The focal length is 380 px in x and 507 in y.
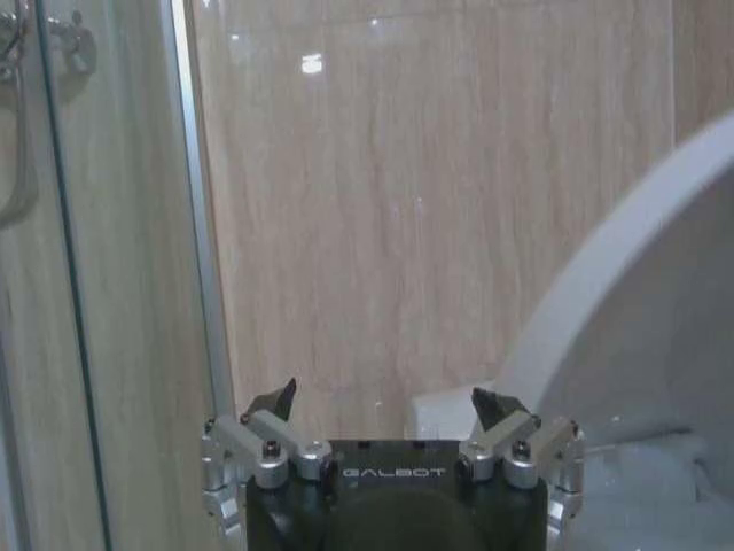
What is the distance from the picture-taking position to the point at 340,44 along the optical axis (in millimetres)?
793

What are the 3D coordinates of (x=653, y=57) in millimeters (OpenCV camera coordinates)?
(636, -380, 834)

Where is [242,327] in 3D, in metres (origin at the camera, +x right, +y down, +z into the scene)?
(-0.278, 0.073, 0.805)

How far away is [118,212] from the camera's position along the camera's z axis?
2.187 feet

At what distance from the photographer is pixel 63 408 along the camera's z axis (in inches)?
30.19

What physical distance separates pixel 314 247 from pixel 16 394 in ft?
2.132

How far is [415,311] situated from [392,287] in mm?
65

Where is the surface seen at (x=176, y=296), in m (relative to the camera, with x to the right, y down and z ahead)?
(-0.370, 0.020, 0.704)

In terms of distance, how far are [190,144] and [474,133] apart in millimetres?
592

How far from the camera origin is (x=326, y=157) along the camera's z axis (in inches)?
31.40

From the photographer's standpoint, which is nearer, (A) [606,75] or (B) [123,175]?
(B) [123,175]

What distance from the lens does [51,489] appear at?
75.1 cm

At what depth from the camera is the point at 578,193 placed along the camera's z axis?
84.0 centimetres

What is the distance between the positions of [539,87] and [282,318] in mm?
680

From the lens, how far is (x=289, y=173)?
796 millimetres

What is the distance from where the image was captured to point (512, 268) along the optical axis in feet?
2.753

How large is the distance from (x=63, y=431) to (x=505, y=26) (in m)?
1.132

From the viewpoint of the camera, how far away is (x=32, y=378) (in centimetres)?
76.5

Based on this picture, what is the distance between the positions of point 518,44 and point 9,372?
1.187 m

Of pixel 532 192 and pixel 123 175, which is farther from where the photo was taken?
pixel 532 192
